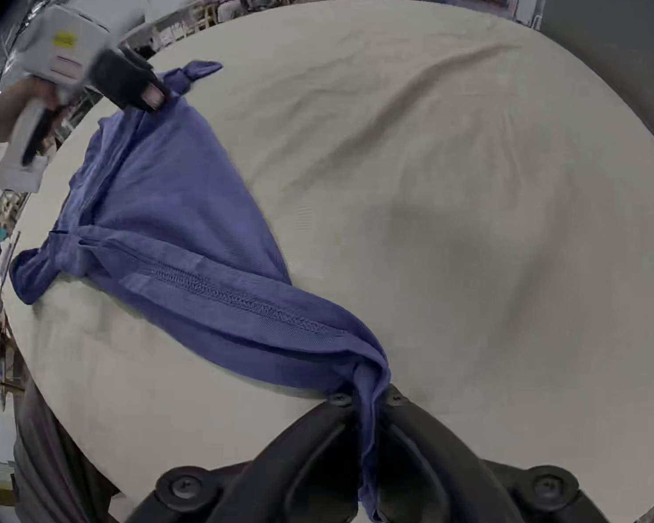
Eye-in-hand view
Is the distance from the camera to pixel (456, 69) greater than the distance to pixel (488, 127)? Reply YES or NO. YES
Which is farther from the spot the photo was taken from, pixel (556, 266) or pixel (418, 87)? pixel (418, 87)
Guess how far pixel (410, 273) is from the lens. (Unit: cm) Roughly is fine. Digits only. 12
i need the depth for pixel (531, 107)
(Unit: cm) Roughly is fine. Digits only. 18
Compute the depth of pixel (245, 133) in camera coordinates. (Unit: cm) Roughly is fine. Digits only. 20
